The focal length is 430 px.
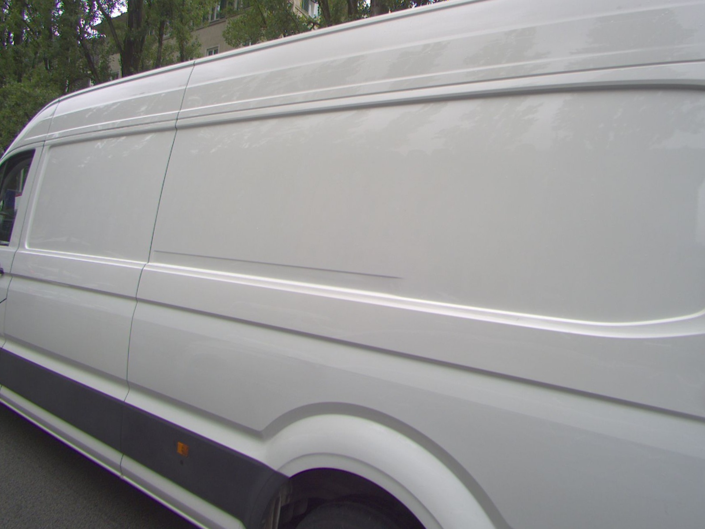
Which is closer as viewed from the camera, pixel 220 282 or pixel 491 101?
pixel 491 101

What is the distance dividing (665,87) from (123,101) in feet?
9.19

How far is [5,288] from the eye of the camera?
321 cm

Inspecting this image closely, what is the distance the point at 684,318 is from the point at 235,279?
1.52 meters

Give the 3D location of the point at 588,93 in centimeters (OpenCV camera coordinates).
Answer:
(57, -40, 103)

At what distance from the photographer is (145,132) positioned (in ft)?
8.34

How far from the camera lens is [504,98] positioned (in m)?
1.14

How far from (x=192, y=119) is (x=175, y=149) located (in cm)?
18

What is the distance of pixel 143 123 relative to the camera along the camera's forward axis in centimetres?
258

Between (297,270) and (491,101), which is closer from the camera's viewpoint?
(491,101)

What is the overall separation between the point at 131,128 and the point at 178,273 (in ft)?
3.41

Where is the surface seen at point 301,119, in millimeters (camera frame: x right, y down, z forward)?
(-197, -540, 1715)

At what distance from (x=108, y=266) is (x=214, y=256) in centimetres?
84

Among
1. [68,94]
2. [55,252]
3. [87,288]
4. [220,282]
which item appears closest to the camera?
[220,282]

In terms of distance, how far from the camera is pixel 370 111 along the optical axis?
146cm

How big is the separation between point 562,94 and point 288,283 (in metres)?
1.19

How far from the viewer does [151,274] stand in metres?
2.24

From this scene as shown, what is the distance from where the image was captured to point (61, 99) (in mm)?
3315

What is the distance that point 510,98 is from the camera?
44.5 inches

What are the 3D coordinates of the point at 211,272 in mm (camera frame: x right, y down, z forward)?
(-641, 35, 2034)

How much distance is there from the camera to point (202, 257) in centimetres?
210

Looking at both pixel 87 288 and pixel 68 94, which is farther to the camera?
pixel 68 94

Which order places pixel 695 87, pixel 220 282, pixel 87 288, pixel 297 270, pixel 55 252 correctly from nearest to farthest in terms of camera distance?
pixel 695 87
pixel 297 270
pixel 220 282
pixel 87 288
pixel 55 252
